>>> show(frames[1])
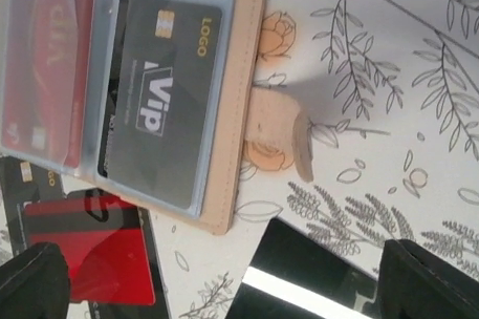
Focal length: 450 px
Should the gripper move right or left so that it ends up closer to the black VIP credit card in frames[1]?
Left
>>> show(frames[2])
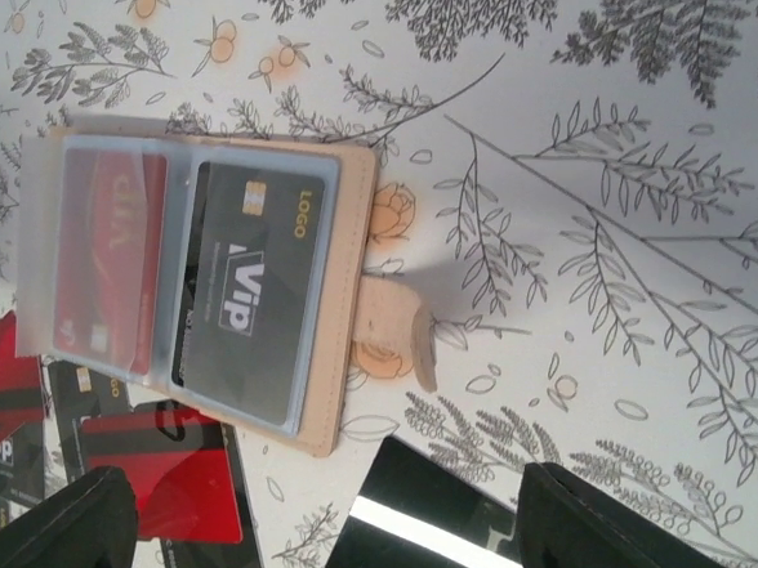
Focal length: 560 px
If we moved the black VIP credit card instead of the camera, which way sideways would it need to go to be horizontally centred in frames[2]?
Right
